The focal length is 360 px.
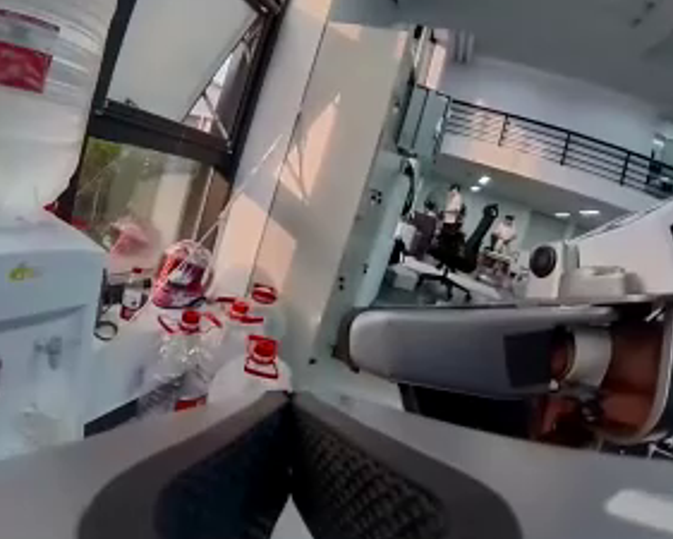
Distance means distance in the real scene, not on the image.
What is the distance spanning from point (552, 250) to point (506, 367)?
0.088 meters

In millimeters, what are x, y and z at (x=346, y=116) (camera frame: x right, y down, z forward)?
(54, -693, 1554)

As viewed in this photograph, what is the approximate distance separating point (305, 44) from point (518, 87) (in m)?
6.519

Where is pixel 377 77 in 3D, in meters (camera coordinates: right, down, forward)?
(0.200, -0.851, 1.490)

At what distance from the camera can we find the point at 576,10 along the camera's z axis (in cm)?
204.1

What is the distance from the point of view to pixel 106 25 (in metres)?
0.417

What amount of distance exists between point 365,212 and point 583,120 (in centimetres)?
700.3

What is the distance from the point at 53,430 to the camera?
0.537 m

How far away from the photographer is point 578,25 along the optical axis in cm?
218.7

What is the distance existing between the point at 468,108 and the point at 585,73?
4.407 meters

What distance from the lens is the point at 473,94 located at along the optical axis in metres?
6.506

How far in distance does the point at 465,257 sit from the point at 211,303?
3.422 meters

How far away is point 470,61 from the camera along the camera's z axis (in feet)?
20.852

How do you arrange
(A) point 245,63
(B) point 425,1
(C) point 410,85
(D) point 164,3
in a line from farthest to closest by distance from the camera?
(B) point 425,1
(C) point 410,85
(A) point 245,63
(D) point 164,3

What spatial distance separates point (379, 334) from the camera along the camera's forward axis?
0.135 metres

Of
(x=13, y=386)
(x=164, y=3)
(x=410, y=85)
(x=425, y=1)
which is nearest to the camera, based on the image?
(x=13, y=386)

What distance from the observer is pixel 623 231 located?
5.77 inches

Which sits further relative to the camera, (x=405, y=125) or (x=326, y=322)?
(x=405, y=125)

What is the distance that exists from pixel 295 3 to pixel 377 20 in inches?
36.21

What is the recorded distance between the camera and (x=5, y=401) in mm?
451

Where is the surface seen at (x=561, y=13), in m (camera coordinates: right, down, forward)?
(1.748, -1.832, 2.130)

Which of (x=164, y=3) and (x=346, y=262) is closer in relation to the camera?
(x=164, y=3)

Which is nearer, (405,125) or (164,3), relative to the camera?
(164,3)
